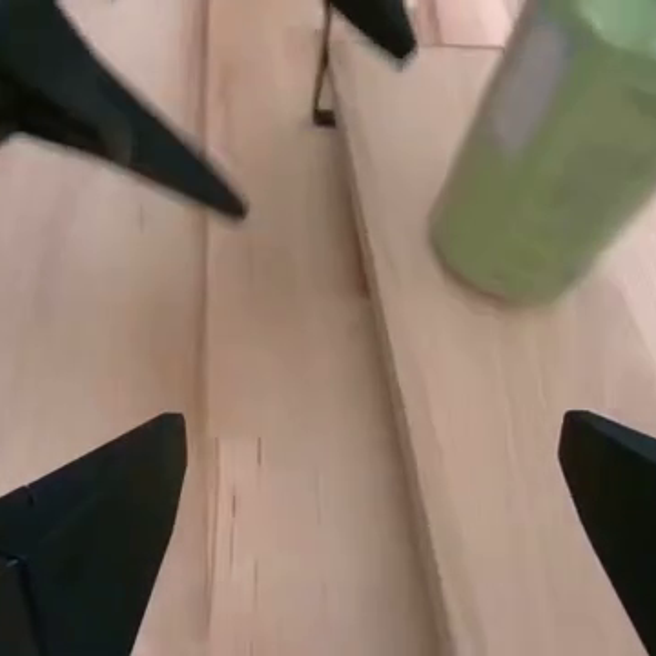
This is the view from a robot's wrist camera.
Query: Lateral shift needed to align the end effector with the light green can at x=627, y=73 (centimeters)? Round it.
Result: Right 6 centimeters.
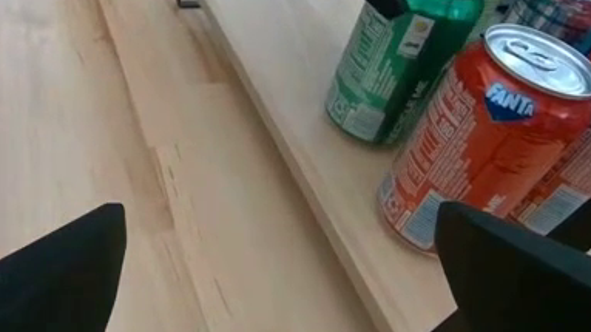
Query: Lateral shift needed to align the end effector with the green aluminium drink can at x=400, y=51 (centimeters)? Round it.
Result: Right 8 centimeters.
